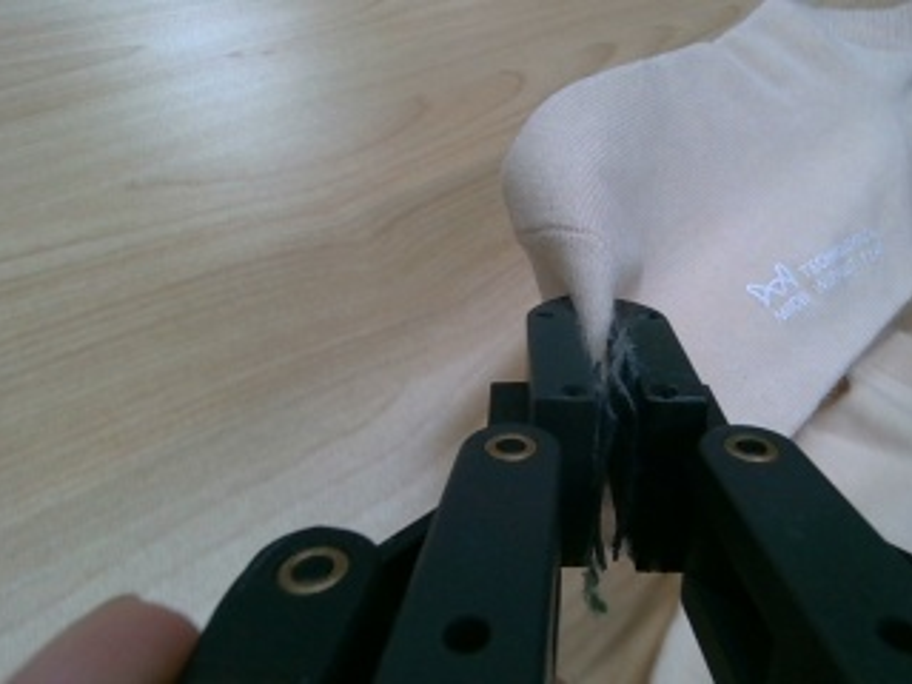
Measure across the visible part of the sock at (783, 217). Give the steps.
Real span ≈ 8.2 cm
Opposite edges: (709, 45), (848, 367)
Apparent span = √((848 - 709)² + (367 - 45)²) = 351 px
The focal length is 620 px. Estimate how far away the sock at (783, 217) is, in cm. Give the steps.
Distance = focal length × real span / apparent span = 620 × 8.2 / 351 = 14.5 cm
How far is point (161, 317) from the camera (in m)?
0.16
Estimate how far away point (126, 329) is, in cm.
15.6
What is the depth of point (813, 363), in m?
0.14
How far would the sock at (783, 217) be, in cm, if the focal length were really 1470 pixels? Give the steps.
Distance = focal length × real span / apparent span = 1470 × 8.2 / 351 = 34.3 cm
